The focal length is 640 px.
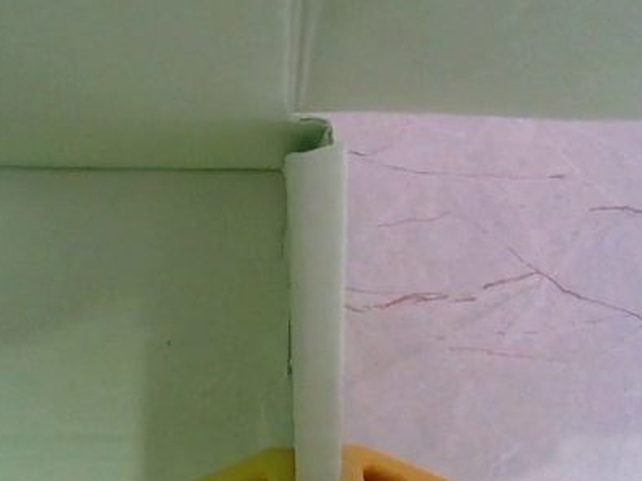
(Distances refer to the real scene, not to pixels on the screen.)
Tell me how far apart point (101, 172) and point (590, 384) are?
9.6 centimetres

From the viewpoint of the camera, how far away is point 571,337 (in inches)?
4.58

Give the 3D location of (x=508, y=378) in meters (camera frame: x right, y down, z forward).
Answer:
(0.034, 0.025, 0.116)

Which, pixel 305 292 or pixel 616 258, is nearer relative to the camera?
pixel 305 292

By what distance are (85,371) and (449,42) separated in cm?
8.4

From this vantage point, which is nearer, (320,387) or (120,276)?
(320,387)

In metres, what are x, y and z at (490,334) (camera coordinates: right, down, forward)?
(0.030, 0.017, 0.115)

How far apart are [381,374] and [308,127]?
0.046m

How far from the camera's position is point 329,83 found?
4.31 inches

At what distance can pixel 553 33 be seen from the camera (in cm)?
10.8

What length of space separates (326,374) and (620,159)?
0.235 ft

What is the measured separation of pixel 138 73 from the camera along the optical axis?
102mm

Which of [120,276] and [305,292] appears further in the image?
[120,276]

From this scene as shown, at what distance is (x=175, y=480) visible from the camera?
0.111 metres

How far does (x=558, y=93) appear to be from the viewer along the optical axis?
0.114 meters

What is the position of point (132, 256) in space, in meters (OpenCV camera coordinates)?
(-0.033, 0.003, 0.110)

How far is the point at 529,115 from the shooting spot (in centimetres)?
11.3

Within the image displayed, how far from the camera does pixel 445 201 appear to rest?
11.3cm

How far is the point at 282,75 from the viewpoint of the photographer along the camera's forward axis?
0.105 meters

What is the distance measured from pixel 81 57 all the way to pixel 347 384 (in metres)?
0.071
